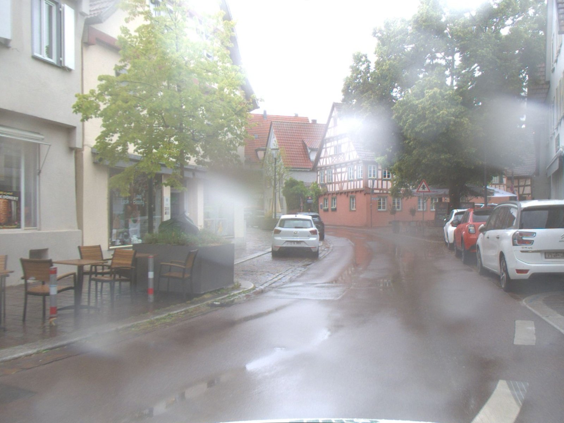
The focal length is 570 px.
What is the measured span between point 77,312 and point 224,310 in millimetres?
2254

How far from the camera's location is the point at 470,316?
318 inches

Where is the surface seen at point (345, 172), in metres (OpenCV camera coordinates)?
(5.75, -3.39, 51.56)

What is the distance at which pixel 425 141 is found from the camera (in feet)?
83.2

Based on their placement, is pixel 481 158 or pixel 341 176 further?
pixel 341 176

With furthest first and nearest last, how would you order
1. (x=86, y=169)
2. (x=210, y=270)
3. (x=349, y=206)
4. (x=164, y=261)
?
(x=349, y=206), (x=86, y=169), (x=210, y=270), (x=164, y=261)

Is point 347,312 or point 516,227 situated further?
point 516,227

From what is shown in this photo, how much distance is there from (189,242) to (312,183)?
47.0 meters

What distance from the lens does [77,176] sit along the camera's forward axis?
1467 centimetres

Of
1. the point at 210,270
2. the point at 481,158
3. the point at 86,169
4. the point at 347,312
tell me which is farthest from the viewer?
the point at 481,158

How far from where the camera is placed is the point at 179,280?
35.3 ft

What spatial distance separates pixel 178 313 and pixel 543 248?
631 centimetres

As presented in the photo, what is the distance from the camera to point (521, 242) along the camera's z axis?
32.8ft

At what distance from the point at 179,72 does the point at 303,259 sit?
9.11m

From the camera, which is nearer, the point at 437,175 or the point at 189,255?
the point at 189,255

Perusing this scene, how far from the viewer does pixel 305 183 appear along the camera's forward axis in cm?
6218

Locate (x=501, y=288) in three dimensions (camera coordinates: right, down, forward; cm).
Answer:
(415, 139, 1061)

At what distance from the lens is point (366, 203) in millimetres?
48623

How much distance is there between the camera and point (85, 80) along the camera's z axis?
1473 cm

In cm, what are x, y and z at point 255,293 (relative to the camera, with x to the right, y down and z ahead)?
(-54, 160, 1171)

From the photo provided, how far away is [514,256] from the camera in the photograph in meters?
9.79

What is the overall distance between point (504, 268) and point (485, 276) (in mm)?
1681

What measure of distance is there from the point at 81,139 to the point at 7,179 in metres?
1.86
